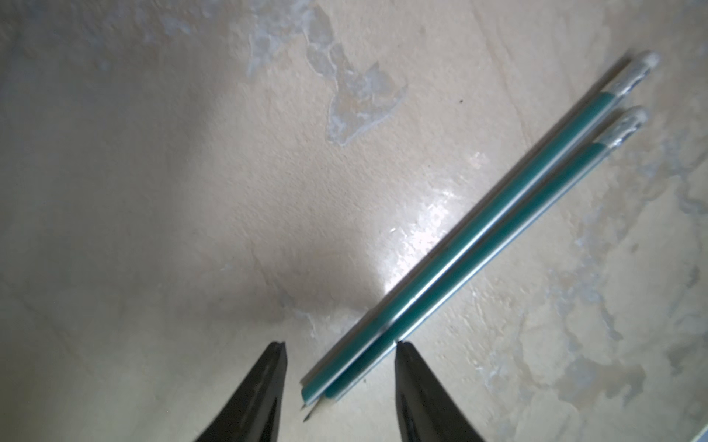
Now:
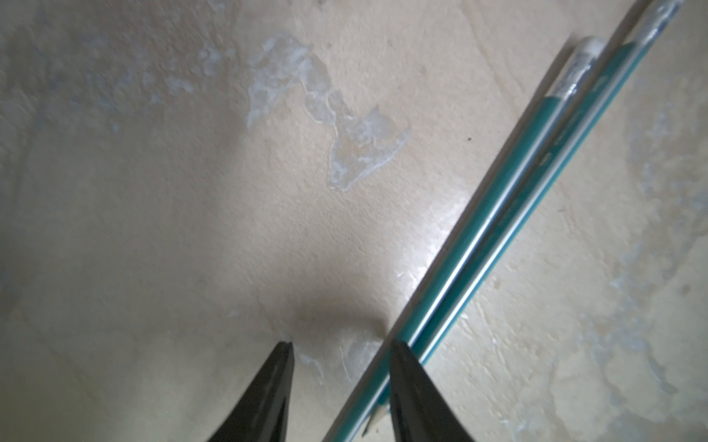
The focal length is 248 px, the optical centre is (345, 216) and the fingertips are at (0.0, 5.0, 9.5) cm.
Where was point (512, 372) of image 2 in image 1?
[488, 323]
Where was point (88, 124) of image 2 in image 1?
[72, 60]
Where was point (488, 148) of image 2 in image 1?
[477, 111]
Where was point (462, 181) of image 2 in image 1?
[452, 141]
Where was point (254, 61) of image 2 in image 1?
[256, 7]
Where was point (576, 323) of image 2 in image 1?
[544, 277]
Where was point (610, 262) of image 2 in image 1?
[575, 222]
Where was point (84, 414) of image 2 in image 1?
[64, 372]
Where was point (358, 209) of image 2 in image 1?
[355, 164]
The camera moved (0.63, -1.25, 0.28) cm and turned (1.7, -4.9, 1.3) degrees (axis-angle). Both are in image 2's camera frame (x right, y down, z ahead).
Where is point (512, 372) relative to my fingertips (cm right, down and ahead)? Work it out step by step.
Match in image 1: (488, 323)
Lens distortion: small
Without the rotation = (488, 323) rotated by (-1.7, 4.9, -1.3) degrees = (523, 334)
Parallax in y = 334 - 372 = -38 px
Pixels from centre = 334 - 216 = 118 px
Depth = (focal length · move down - pixels from centre · move ahead) / parallax = (248 · (-1.25) - 118 · 0.28) / (-38) = (-310 - 33.04) / (-38) = -343.04 / (-38) = 9.0 cm
Right of the camera ≈ 6.1 cm
Down from the camera ≈ 5.4 cm
From the fingertips = (right, down, depth) - fingertips = (6.1, 5.4, 9.0) - (0.0, 5.0, 9.5) = (6.1, 0.4, -0.5) cm
Is that point where the fingertips would close? no
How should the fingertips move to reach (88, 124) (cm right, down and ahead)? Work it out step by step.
Match in image 1: (72, 60)
Lens distortion: small
Without the rotation = (72, 60) rotated by (-1.7, 4.9, -1.3) degrees = (116, 88)
Parallax in y = 88 - 124 = -36 px
Pixels from centre = 88 - 216 = -128 px
Depth = (focal length · move down - pixels from centre · move ahead) / parallax = (248 · (-1.25) - (-128) · 0.28) / (-36) = (-310 - (-35.84)) / (-36) = -274.16 / (-36) = 7.6 cm
Right of the camera ≈ -7.9 cm
Down from the camera ≈ -2.6 cm
From the fingertips = (right, down, depth) - fingertips = (-7.9, -2.6, 7.6) - (0.0, 5.0, 9.5) = (-7.9, -7.6, -1.9) cm
Is that point where the fingertips would close? no
